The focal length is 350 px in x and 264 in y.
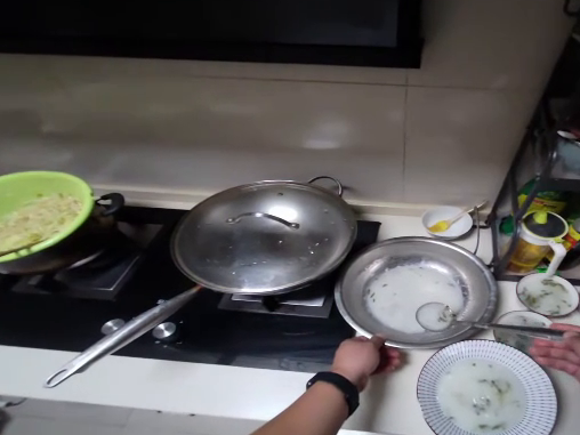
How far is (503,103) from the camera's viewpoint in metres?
0.83

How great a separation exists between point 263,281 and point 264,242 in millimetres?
96

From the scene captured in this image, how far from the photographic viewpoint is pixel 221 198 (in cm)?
73.9

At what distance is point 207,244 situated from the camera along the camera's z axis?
26.46 inches

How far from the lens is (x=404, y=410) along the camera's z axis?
51.9cm

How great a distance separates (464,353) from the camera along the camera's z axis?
1.676 feet

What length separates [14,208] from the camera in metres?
0.90

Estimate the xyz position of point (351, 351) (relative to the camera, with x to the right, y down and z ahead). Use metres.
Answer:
(0.082, 0.252, 0.476)

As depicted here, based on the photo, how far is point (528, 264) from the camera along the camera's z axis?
606 mm

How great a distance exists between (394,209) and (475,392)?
53.5cm

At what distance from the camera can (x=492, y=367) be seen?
1.584ft

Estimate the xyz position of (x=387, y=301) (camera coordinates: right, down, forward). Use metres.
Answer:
(0.187, 0.219, 0.660)

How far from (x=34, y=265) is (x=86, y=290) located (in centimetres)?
10.3

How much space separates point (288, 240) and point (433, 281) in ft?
1.02

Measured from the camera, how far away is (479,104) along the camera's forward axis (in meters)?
0.89

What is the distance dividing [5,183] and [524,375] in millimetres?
1013

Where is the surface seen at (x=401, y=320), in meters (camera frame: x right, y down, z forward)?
(0.204, 0.259, 0.622)

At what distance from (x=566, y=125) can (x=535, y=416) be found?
54.4 cm
